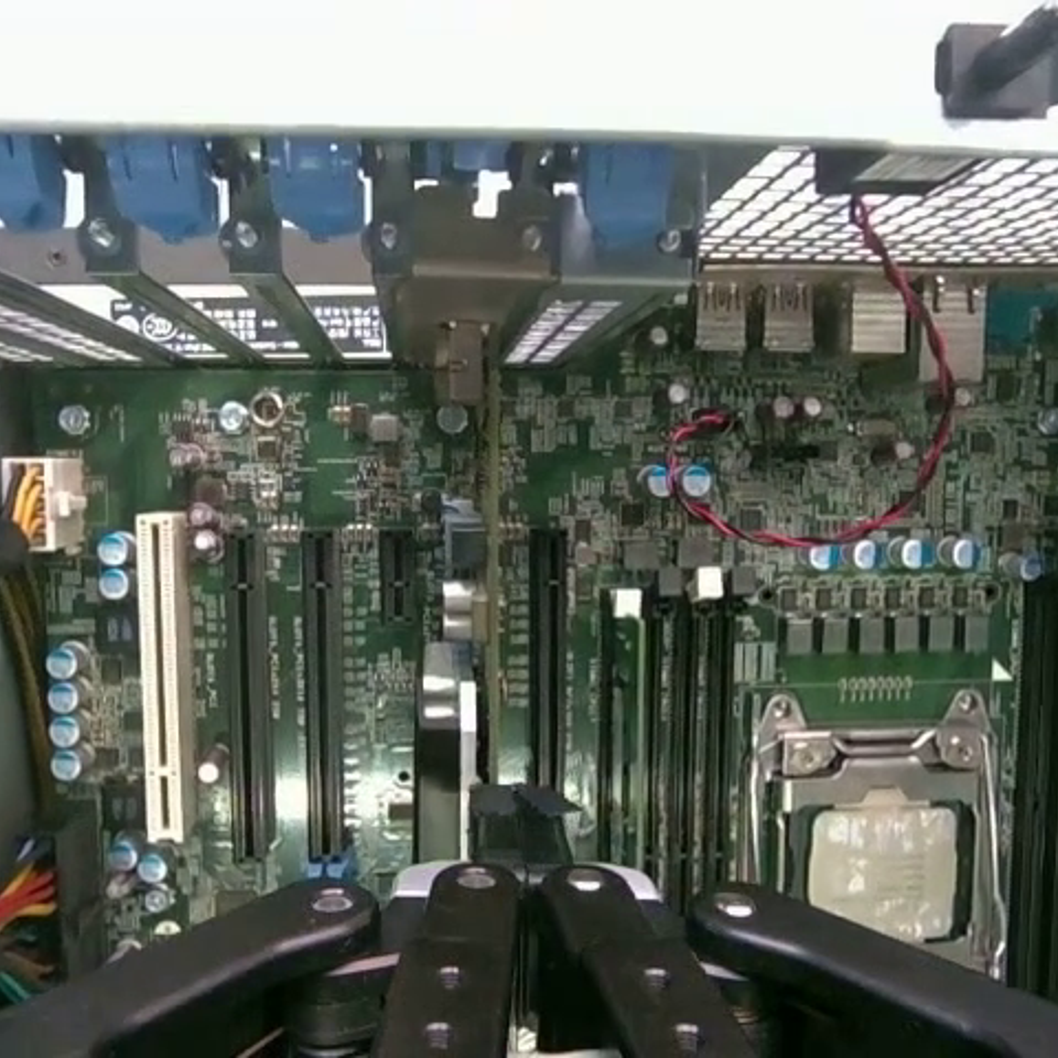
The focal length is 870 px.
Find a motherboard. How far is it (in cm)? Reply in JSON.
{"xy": [331, 567], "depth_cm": 23.3}
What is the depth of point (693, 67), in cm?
8.5
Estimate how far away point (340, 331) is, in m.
0.186
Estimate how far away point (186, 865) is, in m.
0.237
